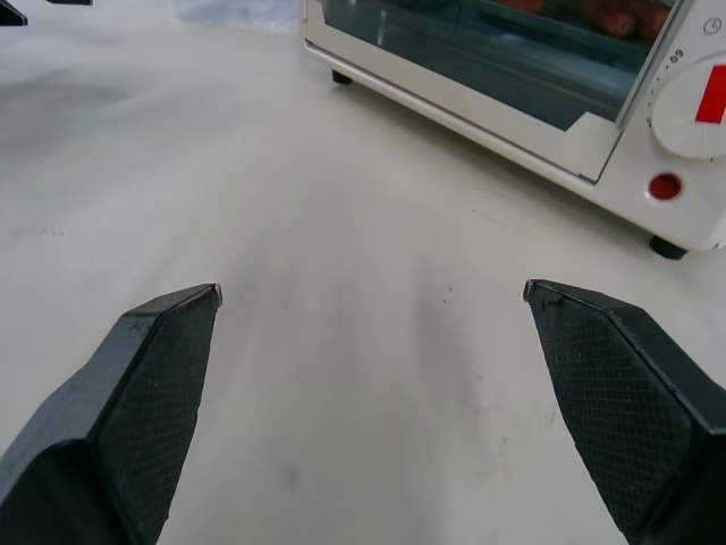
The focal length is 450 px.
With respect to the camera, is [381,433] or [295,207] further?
[295,207]

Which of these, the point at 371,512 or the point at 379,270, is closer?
the point at 371,512

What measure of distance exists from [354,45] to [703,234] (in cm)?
24.4

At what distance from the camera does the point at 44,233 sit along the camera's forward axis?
20.5 centimetres

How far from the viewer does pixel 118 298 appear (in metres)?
0.179

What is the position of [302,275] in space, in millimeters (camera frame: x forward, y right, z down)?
(198, -24, 1)

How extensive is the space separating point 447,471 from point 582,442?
6.7cm

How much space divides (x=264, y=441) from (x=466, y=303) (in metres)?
0.103

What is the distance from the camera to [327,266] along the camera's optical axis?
205mm

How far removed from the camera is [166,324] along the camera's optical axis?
75 millimetres

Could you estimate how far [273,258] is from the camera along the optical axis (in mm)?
206

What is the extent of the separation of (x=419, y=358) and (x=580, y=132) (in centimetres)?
15.2

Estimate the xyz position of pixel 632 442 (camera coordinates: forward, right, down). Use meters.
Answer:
(0.067, 0.042, 0.026)

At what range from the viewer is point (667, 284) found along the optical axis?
0.705ft

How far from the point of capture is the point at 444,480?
0.135 meters

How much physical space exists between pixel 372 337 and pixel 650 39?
182 millimetres

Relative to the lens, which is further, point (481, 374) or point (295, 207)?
point (295, 207)

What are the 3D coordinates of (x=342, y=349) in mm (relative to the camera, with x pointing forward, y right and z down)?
(172, -6, 29)

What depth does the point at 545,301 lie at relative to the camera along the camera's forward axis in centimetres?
9.7

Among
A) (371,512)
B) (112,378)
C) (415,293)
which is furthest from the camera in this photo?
(415,293)

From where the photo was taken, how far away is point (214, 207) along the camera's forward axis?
23.1 centimetres

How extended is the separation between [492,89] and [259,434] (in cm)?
22.1

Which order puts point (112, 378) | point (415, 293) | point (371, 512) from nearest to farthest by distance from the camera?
point (112, 378), point (371, 512), point (415, 293)
